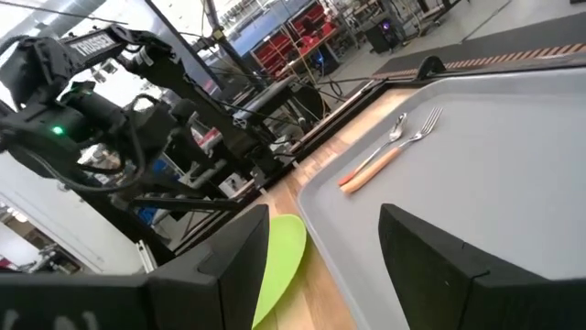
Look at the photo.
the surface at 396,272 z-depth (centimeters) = 9
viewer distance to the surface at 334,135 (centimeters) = 81
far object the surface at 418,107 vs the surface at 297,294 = surface at 418,107
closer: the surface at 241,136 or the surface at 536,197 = surface at 536,197
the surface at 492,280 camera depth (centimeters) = 6
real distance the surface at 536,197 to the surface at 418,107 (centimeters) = 35
